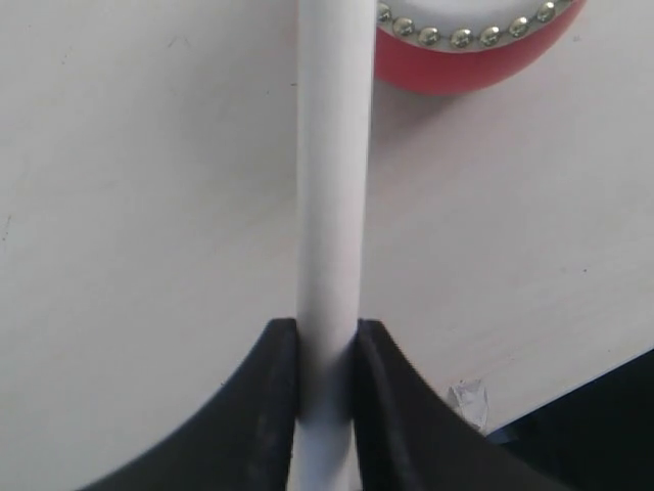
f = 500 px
Measure pixel (501, 472) to pixel (560, 260), straight line. Answer in centimetres. Reply in plain English.
I get 26.8 centimetres.
Measure pixel (283, 289) to pixel (501, 422), straight line. Answer in centimetres. Reply in plain English.
roughly 15.7 centimetres
Let me check the distance from pixel (221, 367) to pixel (389, 255). Answer in centimetres. Reply in plain English.
About 13.2 centimetres apart.
